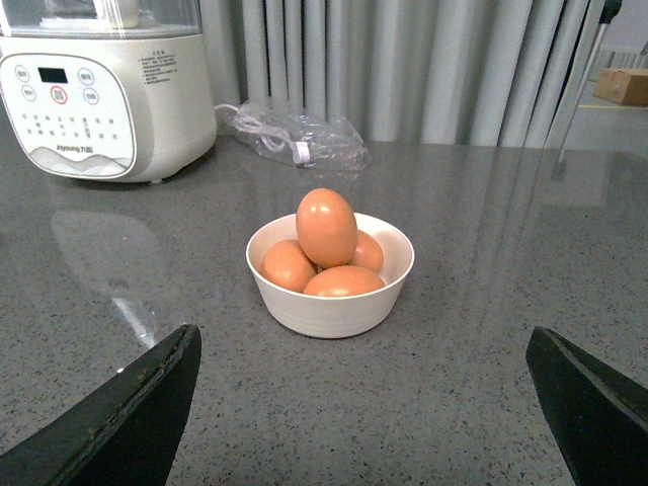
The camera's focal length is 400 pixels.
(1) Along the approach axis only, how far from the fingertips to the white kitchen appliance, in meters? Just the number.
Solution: 0.362
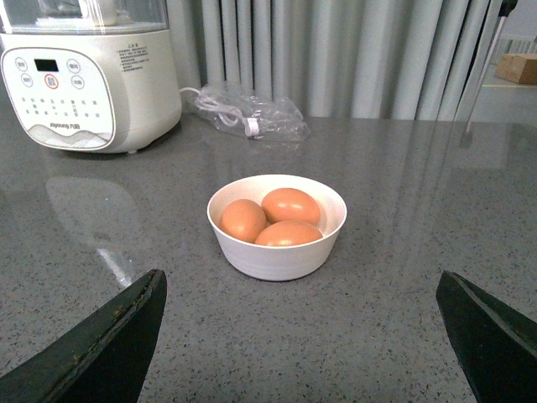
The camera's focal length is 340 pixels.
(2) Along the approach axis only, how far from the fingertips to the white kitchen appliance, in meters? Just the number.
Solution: 0.361
